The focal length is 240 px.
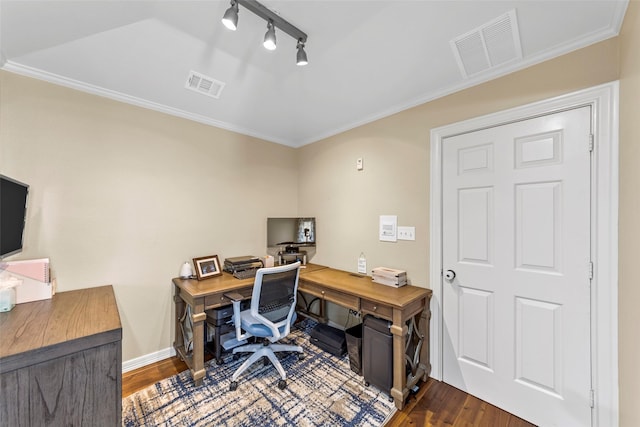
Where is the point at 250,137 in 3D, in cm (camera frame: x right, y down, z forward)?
(-85, -93, 298)

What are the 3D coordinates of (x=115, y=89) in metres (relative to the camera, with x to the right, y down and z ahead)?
(-1.72, -1.04, 2.05)

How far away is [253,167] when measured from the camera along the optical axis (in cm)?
302

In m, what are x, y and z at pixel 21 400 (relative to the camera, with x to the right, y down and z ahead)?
(-1.19, 0.74, 0.97)

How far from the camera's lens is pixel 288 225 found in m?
3.13

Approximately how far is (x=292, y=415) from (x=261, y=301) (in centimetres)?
80

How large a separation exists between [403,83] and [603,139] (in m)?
1.32

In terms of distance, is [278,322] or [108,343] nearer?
[108,343]

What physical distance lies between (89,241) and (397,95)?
291 cm

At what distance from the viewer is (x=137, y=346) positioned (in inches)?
87.0

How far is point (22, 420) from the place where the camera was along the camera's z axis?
97 centimetres

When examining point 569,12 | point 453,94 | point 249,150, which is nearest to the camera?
point 569,12

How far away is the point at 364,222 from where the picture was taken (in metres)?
2.65

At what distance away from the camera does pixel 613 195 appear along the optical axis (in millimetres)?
1370

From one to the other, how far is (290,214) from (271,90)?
163 centimetres

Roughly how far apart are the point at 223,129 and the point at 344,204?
1.62 meters

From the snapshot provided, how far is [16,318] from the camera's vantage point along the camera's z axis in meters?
1.29

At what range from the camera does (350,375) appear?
2125 mm

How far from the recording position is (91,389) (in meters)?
1.10

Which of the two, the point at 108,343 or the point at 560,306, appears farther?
the point at 560,306

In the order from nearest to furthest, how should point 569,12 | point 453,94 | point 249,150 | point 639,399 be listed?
point 639,399 → point 569,12 → point 453,94 → point 249,150

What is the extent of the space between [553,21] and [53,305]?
3.49m

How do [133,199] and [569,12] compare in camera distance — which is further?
[133,199]
